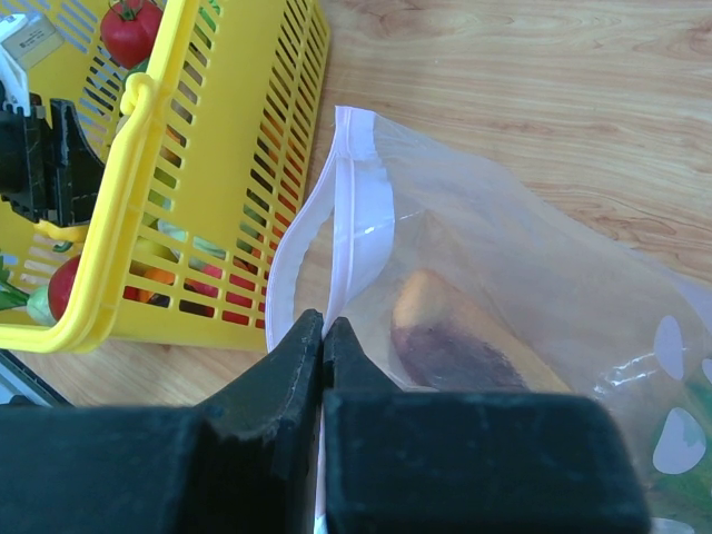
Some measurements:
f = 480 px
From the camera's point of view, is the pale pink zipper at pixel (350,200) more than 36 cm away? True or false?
False

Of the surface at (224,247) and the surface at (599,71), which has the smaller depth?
The surface at (224,247)

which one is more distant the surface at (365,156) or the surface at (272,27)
The surface at (272,27)

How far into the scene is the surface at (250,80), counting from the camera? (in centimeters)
38.5 cm

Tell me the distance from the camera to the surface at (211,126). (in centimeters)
33.8 cm

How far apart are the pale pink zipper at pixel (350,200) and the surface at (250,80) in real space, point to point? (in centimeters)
27.2 cm

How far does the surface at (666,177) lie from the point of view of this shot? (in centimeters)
37.1 cm

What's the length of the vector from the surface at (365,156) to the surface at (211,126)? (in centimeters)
20.1 cm

